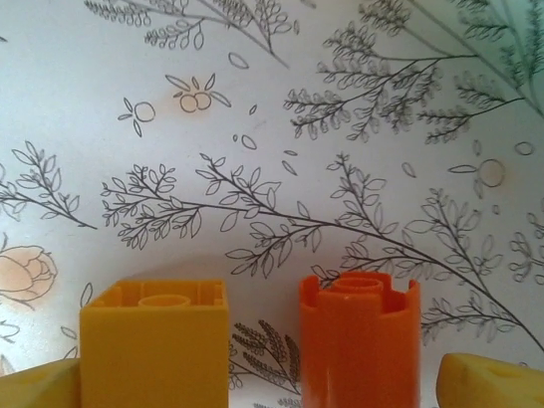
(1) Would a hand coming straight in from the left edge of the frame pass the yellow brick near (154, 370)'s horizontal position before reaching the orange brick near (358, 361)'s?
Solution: yes
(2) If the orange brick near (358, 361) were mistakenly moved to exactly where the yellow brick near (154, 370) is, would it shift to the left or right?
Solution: left
